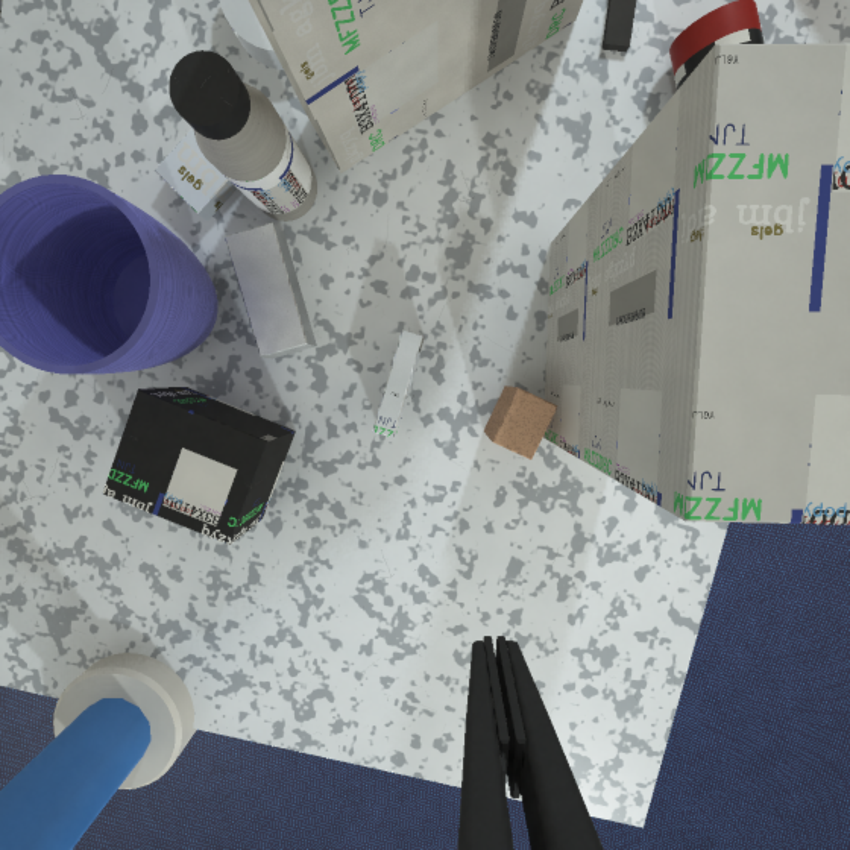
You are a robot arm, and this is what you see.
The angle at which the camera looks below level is 84 deg.
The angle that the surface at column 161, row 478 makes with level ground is 0 deg.
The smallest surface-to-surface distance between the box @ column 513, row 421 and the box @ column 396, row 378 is 5 centimetres.
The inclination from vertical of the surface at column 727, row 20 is 79 deg.
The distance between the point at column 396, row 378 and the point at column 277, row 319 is 8 centimetres.
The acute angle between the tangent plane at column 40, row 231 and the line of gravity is 3 deg.
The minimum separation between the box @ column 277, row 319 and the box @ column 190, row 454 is 4 centimetres.
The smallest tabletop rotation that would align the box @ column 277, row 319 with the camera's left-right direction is 75 deg.
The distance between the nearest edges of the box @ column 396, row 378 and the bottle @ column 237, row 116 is 10 centimetres.
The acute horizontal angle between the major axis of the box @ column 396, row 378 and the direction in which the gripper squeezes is 73 deg.
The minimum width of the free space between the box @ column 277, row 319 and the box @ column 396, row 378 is 5 centimetres.
